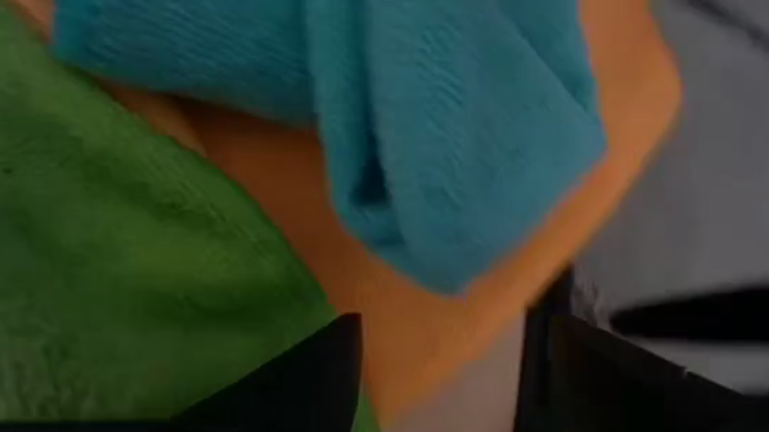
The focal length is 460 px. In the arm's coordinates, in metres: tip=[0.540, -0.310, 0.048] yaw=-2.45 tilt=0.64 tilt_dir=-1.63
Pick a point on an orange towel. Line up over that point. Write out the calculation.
Orange towel: pixel (428, 331)
Going straight down, the gripper lands at: (409, 331)
Offset right in the picture ≈ 0.006 m
Offset up in the picture ≈ -0.001 m
Picture right, in the arm's axes = (cos(yaw), sin(yaw)) = (cos(-2.45), sin(-2.45)) = (-0.770, -0.638)
Picture up, in the arm's axes = (-sin(yaw), cos(yaw)) = (0.638, -0.770)
Move = offset right × picture right + offset up × picture up = 0.006 × (-0.770, -0.638) + (-0.001) × (0.638, -0.770) = (-0.005, -0.003) m
New position = tip + move = (0.540, -0.310) + (-0.005, -0.003) = (0.535, -0.313) m
Distance to move = √((-0.005)² + (-0.003)²) = 0.006 m
Lined up already (within 0.02 m)? 0.006 < 0.02, so yes
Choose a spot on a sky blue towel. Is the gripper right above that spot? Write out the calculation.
Sky blue towel: pixel (440, 85)
Going straight down, the gripper lands at: (409, 331)
Offset right in the picture ≈ -0.017 m, after correcting for the viewing angle (in raw pixels, the point is right of the landing spot)
Offset up in the picture ≈ 0.049 m
Picture right, in the arm's axes = (cos(yaw), sin(yaw)) = (cos(-2.45), sin(-2.45)) = (-0.770, -0.638)
Picture up, in the arm's axes = (-sin(yaw), cos(yaw)) = (0.638, -0.770)
Move = offset right × picture right + offset up × picture up = -0.017 × (-0.770, -0.638) + 0.049 × (0.638, -0.770) = (0.044, -0.027) m
New position = tip + move = (0.540, -0.310) + (0.044, -0.027) = (0.584, -0.337) m
Distance to move = √(0.044² + (-0.027)²) = 0.052 m
Lined up (within 0.02 m)? 0.052 ≥ 0.02, so no
